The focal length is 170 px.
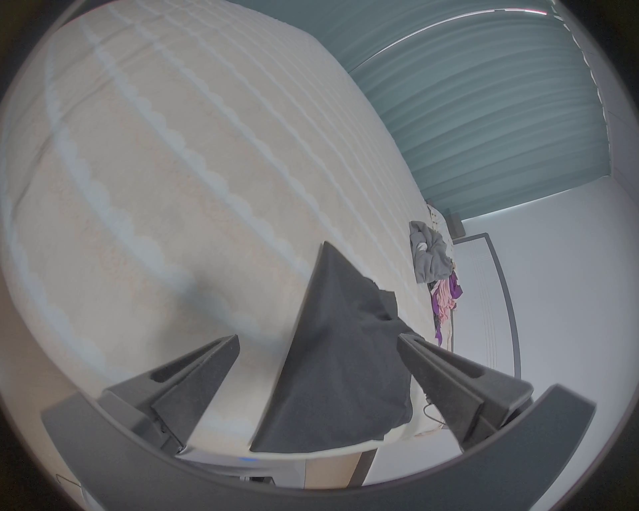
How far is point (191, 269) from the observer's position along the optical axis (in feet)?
0.337

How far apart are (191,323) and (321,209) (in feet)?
0.612

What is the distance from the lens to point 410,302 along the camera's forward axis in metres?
0.399

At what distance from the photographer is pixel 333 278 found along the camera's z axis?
0.610 feet

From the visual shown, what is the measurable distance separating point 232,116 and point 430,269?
0.557m

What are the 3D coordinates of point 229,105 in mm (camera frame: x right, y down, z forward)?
(-100, -171, 144)

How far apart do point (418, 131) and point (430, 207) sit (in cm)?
63.3

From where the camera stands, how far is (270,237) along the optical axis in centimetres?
15.6

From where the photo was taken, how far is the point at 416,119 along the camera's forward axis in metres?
1.013

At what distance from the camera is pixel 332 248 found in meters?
0.199

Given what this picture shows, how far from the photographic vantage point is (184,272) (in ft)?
0.325

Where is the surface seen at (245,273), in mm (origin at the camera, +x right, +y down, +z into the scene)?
(-58, 14, 132)

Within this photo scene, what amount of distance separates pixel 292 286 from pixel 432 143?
1.641 m

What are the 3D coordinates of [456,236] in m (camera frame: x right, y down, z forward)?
(1.284, -0.183, 1.327)

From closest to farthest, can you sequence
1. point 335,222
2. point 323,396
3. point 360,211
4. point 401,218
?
point 323,396
point 335,222
point 360,211
point 401,218

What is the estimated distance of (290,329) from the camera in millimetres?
150

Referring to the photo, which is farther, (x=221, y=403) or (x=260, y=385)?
(x=260, y=385)

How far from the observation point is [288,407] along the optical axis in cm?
11.5

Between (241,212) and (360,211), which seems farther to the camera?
(360,211)

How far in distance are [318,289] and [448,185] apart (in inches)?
70.85

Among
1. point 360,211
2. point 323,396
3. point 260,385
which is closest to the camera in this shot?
point 260,385

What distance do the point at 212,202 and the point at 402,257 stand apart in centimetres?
42.6

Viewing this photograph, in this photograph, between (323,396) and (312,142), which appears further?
(312,142)
